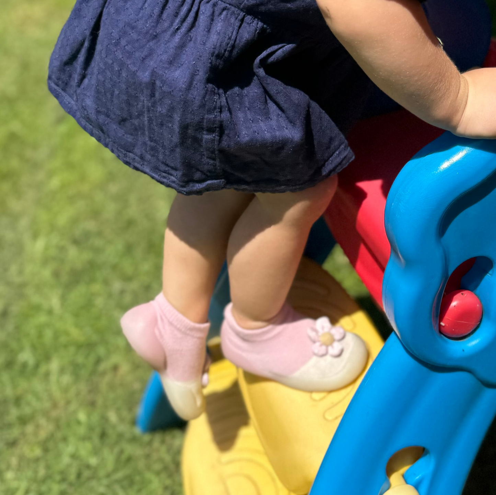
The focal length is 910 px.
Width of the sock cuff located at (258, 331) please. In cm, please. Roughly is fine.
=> 6 cm
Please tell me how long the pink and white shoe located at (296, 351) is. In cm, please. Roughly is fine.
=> 13 cm
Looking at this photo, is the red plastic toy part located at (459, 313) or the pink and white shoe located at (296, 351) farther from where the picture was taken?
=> the pink and white shoe
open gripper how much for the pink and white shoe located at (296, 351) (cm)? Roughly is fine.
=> 6 cm
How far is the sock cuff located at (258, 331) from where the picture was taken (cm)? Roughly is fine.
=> 81 cm
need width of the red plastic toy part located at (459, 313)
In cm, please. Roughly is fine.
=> 4 cm
